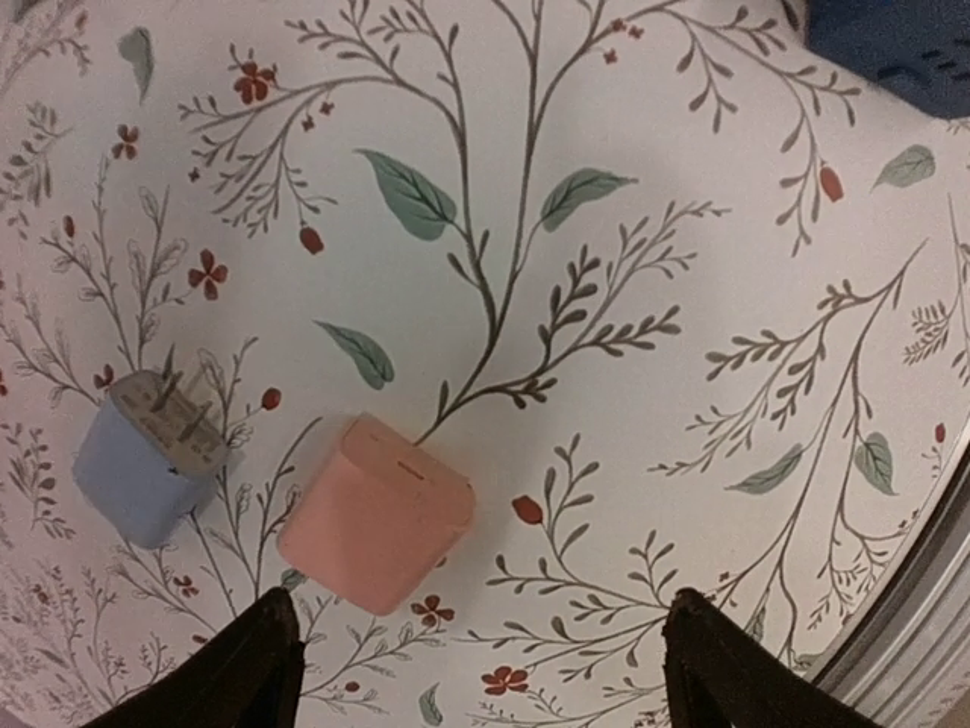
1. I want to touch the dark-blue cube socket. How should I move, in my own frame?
right by 104 mm / up by 123 mm / forward by 53 mm
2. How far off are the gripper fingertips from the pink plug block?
41 mm
